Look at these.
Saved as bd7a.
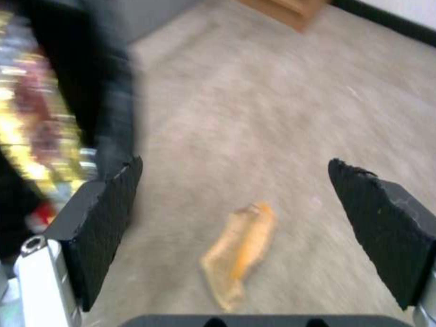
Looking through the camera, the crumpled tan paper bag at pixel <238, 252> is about 44.6 cm away.
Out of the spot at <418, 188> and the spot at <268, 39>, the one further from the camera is the spot at <268, 39>.
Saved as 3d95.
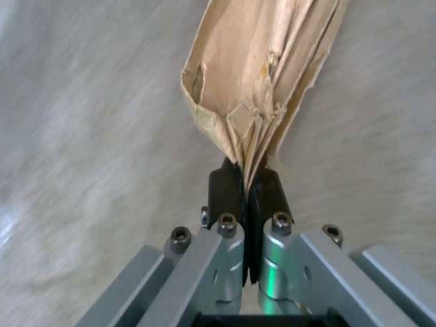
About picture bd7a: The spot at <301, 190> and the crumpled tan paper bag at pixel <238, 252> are 20.6 cm apart.
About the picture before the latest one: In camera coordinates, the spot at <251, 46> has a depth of 87.8 cm.
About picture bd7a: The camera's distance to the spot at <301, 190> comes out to 55.2 cm.
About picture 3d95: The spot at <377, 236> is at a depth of 22.5 cm.
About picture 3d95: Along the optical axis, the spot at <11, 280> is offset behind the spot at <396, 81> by 5.1 cm.
